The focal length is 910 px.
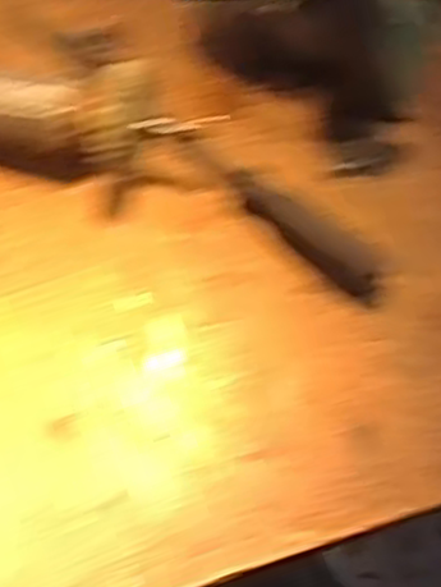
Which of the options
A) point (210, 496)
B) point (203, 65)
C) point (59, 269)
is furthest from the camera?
point (203, 65)

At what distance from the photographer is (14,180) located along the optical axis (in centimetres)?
41.1

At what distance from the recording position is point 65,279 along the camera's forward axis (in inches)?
15.54

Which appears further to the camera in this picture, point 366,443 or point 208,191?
point 208,191

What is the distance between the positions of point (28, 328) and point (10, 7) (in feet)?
0.559

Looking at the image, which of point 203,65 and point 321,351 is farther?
point 203,65

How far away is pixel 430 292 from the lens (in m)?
0.397

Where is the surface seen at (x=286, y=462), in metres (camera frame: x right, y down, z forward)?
(0.027, 0.068, 0.367)

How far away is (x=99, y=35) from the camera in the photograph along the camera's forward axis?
44.5 cm

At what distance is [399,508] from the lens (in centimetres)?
36.3

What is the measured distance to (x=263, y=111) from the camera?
0.434 m

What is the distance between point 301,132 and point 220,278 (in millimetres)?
87

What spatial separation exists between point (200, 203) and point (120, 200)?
1.39 inches

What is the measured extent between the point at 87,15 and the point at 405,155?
0.552 ft

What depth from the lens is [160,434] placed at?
0.371 m

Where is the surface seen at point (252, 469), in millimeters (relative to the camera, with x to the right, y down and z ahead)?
(13, 71, 366)

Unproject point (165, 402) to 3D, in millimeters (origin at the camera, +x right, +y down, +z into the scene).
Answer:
(-23, 45, 376)

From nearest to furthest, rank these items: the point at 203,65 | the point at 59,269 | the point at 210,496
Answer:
1. the point at 210,496
2. the point at 59,269
3. the point at 203,65

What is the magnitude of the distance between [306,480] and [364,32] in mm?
199

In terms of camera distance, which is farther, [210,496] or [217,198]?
[217,198]

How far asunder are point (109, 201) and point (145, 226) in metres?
0.020

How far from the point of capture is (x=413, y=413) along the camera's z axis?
1.238ft

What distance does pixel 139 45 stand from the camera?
43.7 cm
